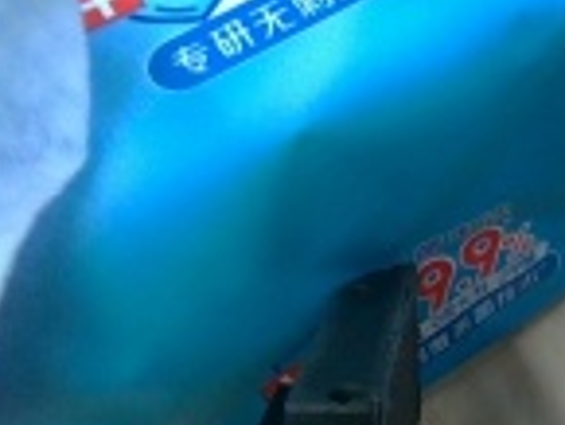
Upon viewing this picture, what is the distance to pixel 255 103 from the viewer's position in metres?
0.10

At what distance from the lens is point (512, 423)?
0.403 ft

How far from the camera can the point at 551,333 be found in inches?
5.06

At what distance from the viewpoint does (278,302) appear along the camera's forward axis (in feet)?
0.29

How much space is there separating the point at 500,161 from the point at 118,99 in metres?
0.04

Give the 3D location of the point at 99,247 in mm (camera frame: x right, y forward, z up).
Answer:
(-19, 97, -4)

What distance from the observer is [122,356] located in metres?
0.10

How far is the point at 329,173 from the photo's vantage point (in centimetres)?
9.9

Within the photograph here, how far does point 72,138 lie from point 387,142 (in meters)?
0.03

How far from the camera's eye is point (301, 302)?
0.09 metres

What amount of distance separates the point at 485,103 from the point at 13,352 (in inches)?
2.24

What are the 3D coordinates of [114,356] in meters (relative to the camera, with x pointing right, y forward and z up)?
(-0.018, 0.099, -0.016)

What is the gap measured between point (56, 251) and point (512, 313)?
6.7 cm

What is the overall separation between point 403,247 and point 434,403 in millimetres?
45

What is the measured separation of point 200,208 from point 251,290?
0.01 m

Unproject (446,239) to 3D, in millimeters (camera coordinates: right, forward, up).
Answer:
(19, 96, -3)

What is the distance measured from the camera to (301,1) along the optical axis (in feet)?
0.29

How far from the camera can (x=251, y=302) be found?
9.0cm
